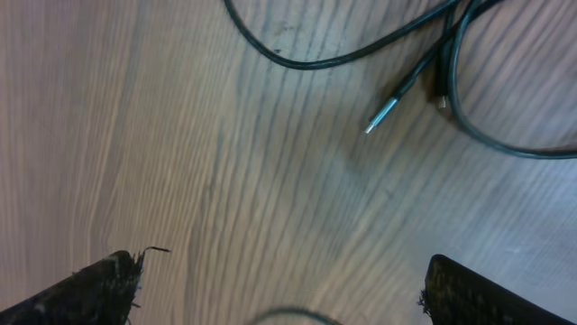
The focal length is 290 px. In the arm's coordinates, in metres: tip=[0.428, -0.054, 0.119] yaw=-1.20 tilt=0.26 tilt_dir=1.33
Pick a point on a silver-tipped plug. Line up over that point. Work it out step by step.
Silver-tipped plug: at (393, 100)
Spot straight below the gripper: (323, 162)
Offset right in the image: about 0.044 m
Offset up in the image: about 0.046 m
Image right, in the arm's axes = (cos(yaw), sin(yaw)) = (cos(-1.20), sin(-1.20)) = (0.362, -0.932)
Image up, in the arm's axes = (-sin(yaw), cos(yaw)) = (0.932, 0.362)
Move = offset right * image right + offset up * image up = 0.044 * (0.362, -0.932) + 0.046 * (0.932, 0.362) = (0.059, -0.024) m
Goal = tip + move = (0.428, -0.054) + (0.059, -0.024) = (0.487, -0.078) m
Distance to move = sqrt(0.059^2 + (-0.024)^2) = 0.064 m
Lined up to begin with (within 0.02 m)? 0.064 >= 0.02, so no
